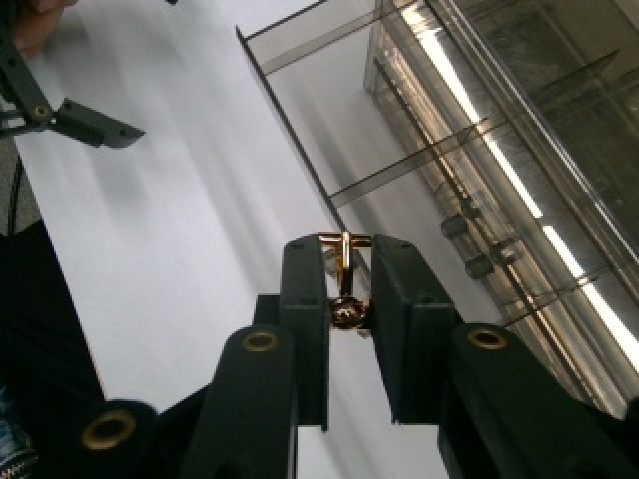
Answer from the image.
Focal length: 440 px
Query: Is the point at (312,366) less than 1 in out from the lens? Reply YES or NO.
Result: NO
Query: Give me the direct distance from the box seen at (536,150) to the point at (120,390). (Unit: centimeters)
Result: Roughly 23.2 cm in a straight line.
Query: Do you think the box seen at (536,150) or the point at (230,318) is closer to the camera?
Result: The box seen at (536,150) is closer to the camera.
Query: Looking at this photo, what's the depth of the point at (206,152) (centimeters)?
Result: It's roughly 26.7 cm from the lens.
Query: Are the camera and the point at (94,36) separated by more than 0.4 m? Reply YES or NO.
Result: NO
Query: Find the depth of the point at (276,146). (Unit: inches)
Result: 10.5 in or so.
